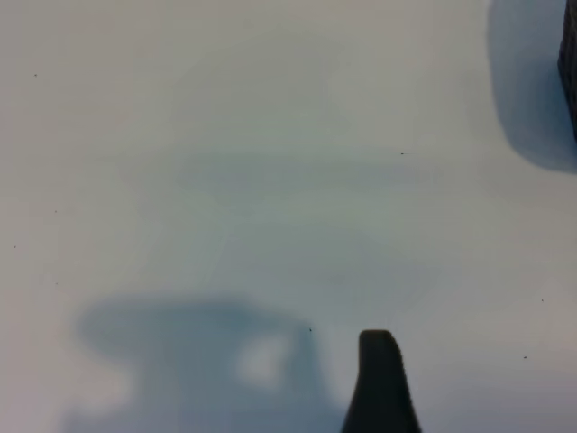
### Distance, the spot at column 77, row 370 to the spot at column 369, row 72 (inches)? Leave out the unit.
12

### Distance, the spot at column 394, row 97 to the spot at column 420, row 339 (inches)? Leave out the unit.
8

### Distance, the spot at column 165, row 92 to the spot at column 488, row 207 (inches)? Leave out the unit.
11

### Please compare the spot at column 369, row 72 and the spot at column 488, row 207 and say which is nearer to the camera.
spot at column 488, row 207

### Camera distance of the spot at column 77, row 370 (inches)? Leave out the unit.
12

